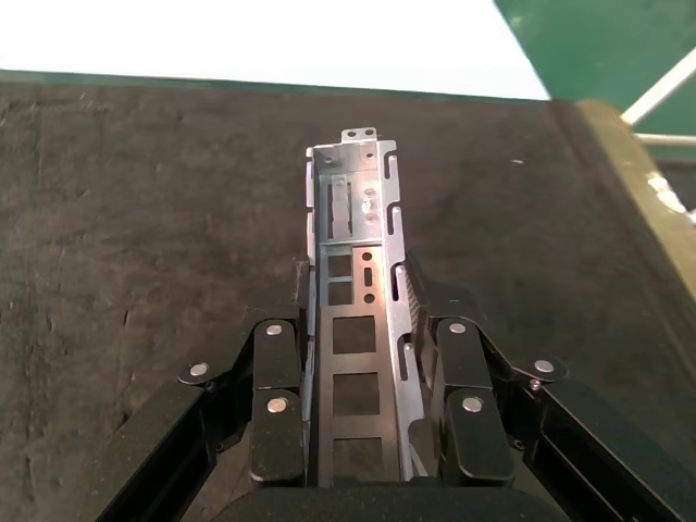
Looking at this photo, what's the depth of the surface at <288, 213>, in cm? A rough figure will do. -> Approximately 23 cm.
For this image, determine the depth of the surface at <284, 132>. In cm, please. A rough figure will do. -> Approximately 25 cm.
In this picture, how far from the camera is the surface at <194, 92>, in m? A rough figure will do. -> Approximately 0.24 m.
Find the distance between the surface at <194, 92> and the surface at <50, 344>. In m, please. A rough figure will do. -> Approximately 0.14 m.
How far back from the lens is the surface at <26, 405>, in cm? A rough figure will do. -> Approximately 16 cm.
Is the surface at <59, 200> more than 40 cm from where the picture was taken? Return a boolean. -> False
